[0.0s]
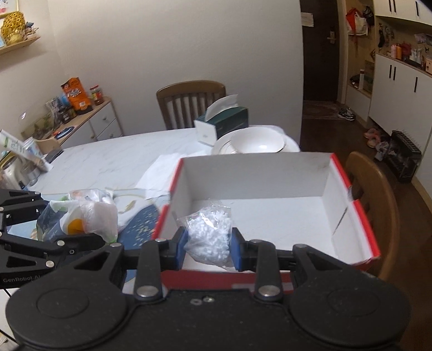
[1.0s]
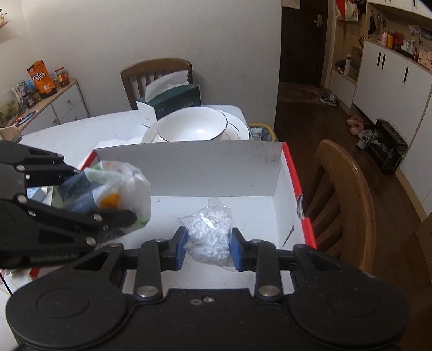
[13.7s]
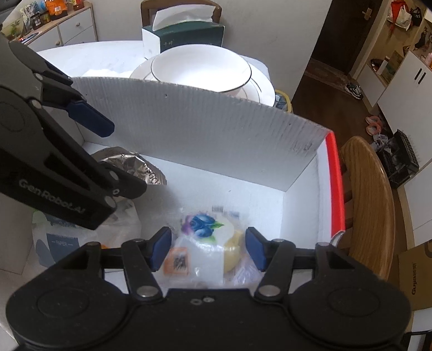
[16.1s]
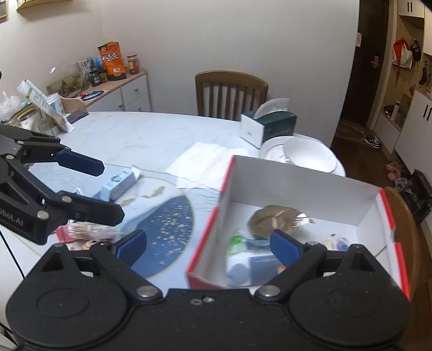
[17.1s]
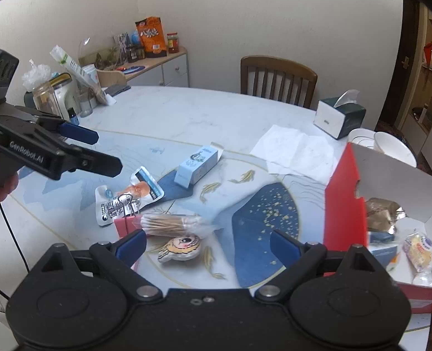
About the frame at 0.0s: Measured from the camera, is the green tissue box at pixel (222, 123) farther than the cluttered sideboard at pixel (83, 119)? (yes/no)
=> no
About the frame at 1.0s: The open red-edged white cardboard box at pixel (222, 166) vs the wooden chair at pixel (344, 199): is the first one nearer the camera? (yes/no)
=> yes
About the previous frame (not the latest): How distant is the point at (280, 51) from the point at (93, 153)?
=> As the crow flies, the point at (93, 153) to the point at (280, 51) is 1.052 m.
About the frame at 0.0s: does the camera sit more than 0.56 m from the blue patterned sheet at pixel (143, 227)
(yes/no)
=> no
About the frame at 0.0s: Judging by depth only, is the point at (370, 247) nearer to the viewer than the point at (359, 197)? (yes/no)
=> yes
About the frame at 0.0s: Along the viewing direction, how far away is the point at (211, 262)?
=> The point at (211, 262) has a depth from the camera of 0.129 m.
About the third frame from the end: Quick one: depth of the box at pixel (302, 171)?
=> The distance between the camera and the box at pixel (302, 171) comes out to 0.196 m.
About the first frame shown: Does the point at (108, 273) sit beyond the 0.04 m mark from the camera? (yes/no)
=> yes
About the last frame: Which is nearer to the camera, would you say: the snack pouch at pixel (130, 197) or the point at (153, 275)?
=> Checking the snack pouch at pixel (130, 197) against the point at (153, 275), the one with less depth is the point at (153, 275).
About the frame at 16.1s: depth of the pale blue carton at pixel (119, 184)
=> As far as I can tell, the pale blue carton at pixel (119, 184) is 0.384 m from the camera.
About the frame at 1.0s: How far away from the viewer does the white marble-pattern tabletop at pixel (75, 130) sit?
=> The white marble-pattern tabletop at pixel (75, 130) sits 0.547 m from the camera.
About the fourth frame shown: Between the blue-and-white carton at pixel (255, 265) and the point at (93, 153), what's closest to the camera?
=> Depth-wise, of the blue-and-white carton at pixel (255, 265) and the point at (93, 153), the nearer is the blue-and-white carton at pixel (255, 265).
